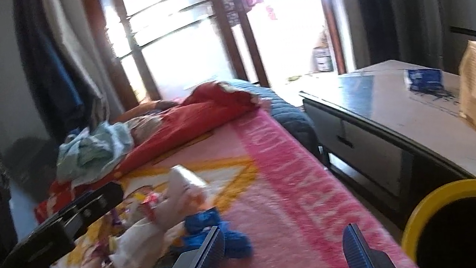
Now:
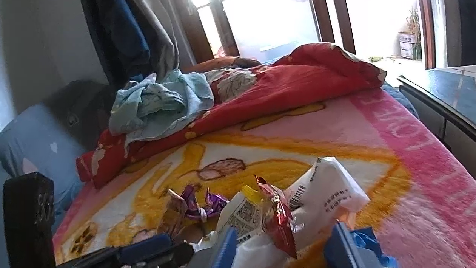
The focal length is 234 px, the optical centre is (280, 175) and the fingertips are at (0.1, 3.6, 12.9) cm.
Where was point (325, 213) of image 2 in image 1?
[179, 200]
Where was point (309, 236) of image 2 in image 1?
[173, 215]
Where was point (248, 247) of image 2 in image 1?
[137, 225]
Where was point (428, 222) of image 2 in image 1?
[265, 197]
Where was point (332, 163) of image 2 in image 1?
[176, 169]
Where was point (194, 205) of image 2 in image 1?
[118, 218]
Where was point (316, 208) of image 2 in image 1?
[174, 198]
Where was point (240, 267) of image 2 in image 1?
[134, 235]
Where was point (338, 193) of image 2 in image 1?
[183, 186]
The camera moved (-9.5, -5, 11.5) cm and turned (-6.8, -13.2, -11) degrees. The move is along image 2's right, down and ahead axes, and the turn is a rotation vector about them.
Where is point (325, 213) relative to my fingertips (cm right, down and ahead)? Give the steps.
In image 1: (179, 200)
Lens distortion: too large to triangulate
Depth: about 17.9 cm
Right of the camera = (x - centre x) * depth / focal length = (325 - 280) * 17.9 / 234 = 3.4 cm
Down from the camera = (y - centre y) * depth / focal length = (213 - 175) * 17.9 / 234 = 2.9 cm
Offset = (right, down, depth) - fingertips = (3.4, 2.9, 17.9) - (0.1, 3.6, 12.9) = (3.3, -0.7, 5.0) cm
Between the fingers? no
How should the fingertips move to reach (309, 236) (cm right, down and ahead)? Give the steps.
In image 1: (173, 215)
Lens distortion: too large to triangulate
Depth: about 18.3 cm
Right of the camera = (x - centre x) * depth / focal length = (309 - 280) * 18.3 / 234 = 2.3 cm
Down from the camera = (y - centre y) * depth / focal length = (236 - 175) * 18.3 / 234 = 4.8 cm
Offset = (right, down, depth) - fingertips = (2.3, 4.8, 18.3) - (0.1, 3.6, 12.9) = (2.2, 1.2, 5.4) cm
Between the fingers? no
